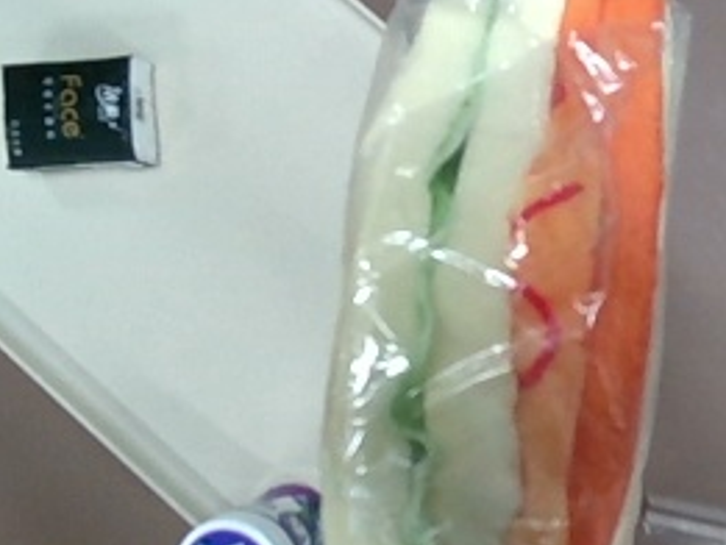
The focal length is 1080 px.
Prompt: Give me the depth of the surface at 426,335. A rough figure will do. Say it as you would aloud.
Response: Five inches.

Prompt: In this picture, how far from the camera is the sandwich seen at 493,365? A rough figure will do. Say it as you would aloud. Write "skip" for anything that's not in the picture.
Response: Five inches.

